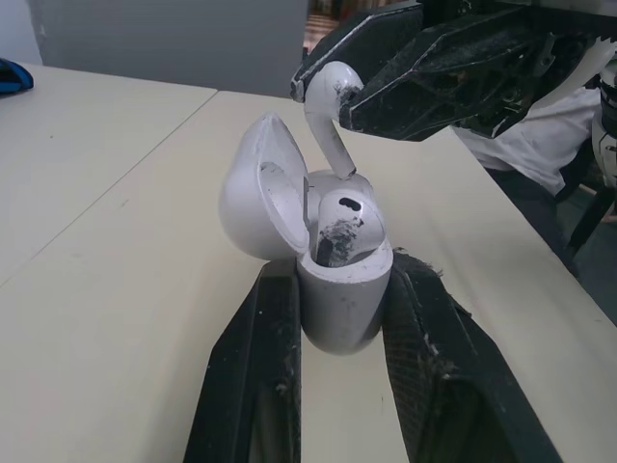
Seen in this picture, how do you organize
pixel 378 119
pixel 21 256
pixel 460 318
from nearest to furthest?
pixel 460 318, pixel 378 119, pixel 21 256

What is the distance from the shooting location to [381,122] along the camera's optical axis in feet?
0.29

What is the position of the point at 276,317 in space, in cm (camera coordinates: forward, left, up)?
(6.6, 0.6, -1.5)

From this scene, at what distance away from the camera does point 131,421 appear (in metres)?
0.17

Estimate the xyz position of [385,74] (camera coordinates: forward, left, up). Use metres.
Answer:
(0.083, -0.017, 0.034)

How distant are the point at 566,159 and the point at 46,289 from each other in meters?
1.26

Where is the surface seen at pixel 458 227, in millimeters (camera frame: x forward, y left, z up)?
(345, -136, 4)

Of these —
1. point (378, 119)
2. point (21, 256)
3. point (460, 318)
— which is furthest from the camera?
point (21, 256)

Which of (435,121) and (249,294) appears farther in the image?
(435,121)

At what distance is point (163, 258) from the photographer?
0.26 meters

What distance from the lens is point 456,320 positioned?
0.07 m

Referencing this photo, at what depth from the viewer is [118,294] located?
0.23m

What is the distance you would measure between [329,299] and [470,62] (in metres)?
0.06

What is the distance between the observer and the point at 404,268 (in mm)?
75

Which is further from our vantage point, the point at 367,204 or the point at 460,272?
the point at 460,272

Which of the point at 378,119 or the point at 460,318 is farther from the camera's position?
the point at 378,119

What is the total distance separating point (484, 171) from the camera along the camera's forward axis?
1.552 ft

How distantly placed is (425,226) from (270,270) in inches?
11.23

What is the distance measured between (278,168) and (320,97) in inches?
0.90

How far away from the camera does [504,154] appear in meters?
0.94

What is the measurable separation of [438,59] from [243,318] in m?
0.07

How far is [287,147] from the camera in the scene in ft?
0.28

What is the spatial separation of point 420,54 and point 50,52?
863 mm
